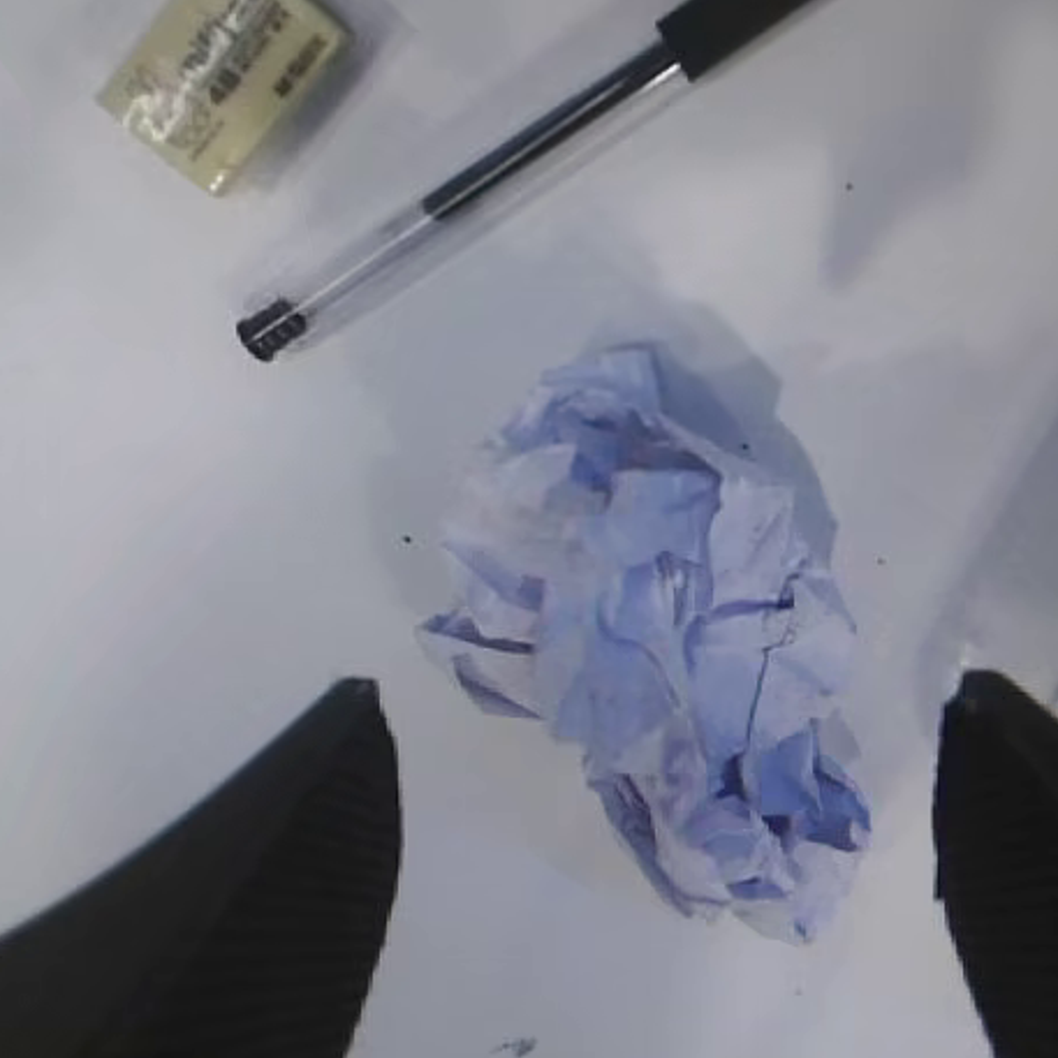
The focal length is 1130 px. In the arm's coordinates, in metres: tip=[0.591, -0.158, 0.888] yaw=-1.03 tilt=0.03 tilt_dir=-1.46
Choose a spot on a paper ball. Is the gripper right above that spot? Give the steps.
Paper ball: pixel (658, 610)
Spot straight below the gripper: (646, 524)
Offset right in the picture ≈ 0.001 m
Offset up in the picture ≈ -0.009 m
Picture right, in the arm's axes = (cos(yaw), sin(yaw)) = (cos(-1.03), sin(-1.03)) = (0.515, -0.857)
Picture up, in the arm's axes = (-sin(yaw), cos(yaw)) = (0.857, 0.515)
Move = offset right × picture right + offset up × picture up = 0.001 × (0.515, -0.857) + (-0.009) × (0.857, 0.515) = (-0.007, -0.005) m
Target = tip + move = (0.591, -0.158) + (-0.007, -0.005) = (0.584, -0.163) m
Distance to move = √((-0.007)² + (-0.005)²) = 0.009 m
Lined up (within 0.02 m)? 0.009 < 0.02, so yes
